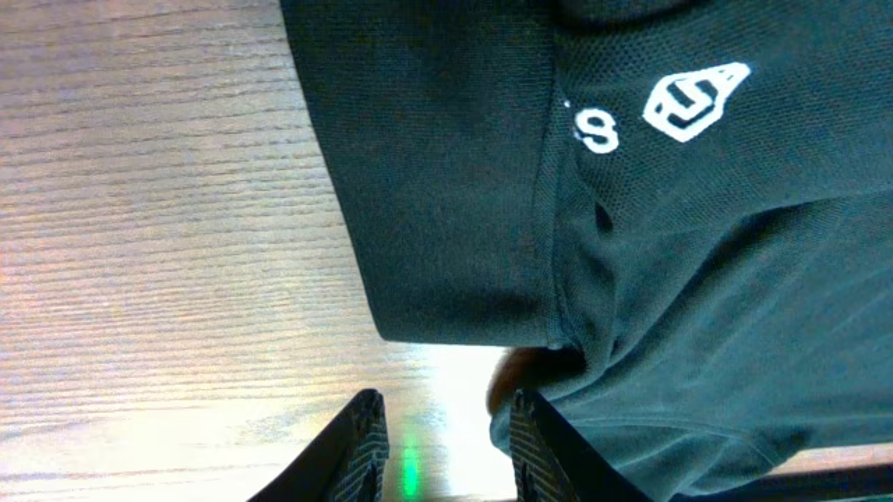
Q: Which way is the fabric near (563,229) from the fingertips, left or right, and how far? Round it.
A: Right 4 centimetres
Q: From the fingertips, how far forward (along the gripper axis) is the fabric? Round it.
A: About 6 centimetres
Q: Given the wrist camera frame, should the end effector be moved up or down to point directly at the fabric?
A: Up
